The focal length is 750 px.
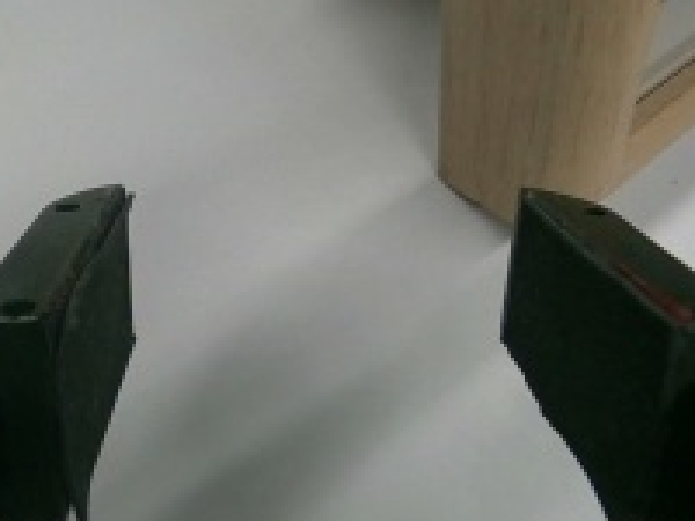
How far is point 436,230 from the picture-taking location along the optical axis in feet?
0.484

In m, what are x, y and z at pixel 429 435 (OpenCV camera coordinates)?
(0.013, 0.029, 0.130)

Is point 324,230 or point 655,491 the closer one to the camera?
point 655,491

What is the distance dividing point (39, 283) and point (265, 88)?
90 millimetres

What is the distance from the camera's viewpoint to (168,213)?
134 millimetres

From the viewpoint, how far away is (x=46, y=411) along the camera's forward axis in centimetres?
6.6

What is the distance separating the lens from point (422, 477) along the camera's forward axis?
4.99 inches

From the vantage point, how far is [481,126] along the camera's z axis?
0.444 feet

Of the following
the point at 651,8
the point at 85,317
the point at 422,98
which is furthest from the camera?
the point at 422,98

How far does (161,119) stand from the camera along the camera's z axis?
0.142 meters

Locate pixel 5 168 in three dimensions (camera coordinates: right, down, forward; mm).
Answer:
(-62, -17, 129)

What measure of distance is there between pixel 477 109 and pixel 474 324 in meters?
0.039

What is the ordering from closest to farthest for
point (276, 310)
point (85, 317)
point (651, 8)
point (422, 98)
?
point (85, 317) → point (651, 8) → point (276, 310) → point (422, 98)

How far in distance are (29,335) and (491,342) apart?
0.093 m

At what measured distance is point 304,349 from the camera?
0.131 m

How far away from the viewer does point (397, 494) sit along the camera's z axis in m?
0.125

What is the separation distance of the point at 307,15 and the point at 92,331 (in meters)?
0.107

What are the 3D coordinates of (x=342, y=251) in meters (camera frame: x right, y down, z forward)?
(-0.001, -0.002, 0.141)

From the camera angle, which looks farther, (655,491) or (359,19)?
(359,19)

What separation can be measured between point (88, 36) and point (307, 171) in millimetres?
53

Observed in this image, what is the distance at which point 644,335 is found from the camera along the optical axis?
0.076 meters

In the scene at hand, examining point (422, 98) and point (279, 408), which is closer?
point (279, 408)

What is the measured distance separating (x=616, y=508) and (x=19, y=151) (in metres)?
0.110
